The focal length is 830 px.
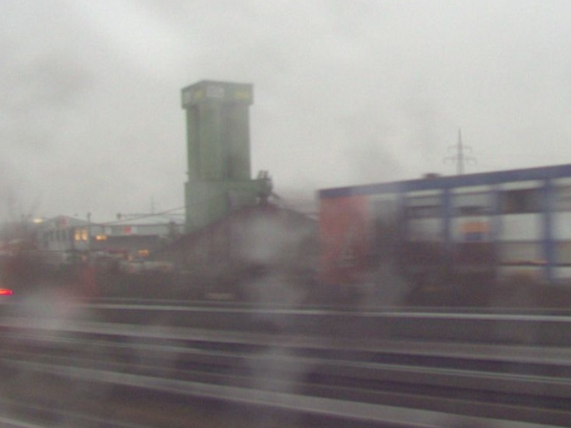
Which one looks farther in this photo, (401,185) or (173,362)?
(401,185)

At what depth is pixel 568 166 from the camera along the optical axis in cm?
4526

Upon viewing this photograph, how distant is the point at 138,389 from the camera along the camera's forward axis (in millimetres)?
10998

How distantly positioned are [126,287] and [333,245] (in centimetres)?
1177

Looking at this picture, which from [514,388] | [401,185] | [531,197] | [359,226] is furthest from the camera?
[401,185]

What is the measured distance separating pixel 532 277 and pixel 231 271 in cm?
1094

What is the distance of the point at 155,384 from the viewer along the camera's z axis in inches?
409

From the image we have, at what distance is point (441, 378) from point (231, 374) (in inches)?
97.6

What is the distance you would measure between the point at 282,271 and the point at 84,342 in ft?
56.7

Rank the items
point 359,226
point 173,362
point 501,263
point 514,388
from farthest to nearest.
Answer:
1. point 359,226
2. point 501,263
3. point 173,362
4. point 514,388

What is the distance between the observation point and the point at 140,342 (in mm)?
10650

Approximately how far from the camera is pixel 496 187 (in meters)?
49.6

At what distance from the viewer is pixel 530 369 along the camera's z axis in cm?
672

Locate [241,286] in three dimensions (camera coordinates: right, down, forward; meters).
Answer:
(-1.53, 2.47, 29.27)

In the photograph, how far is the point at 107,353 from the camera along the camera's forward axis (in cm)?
961

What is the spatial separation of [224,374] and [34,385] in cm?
425

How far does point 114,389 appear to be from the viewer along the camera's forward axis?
35.6 feet

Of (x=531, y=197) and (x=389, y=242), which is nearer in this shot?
(x=389, y=242)

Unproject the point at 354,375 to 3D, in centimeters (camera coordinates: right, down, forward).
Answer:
(59, 135, 703)

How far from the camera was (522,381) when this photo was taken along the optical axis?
5.95m

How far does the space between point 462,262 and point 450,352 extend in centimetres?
1747

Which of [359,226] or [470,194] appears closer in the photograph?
[359,226]

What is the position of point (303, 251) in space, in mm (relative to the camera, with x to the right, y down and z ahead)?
(629, 1181, 27095)
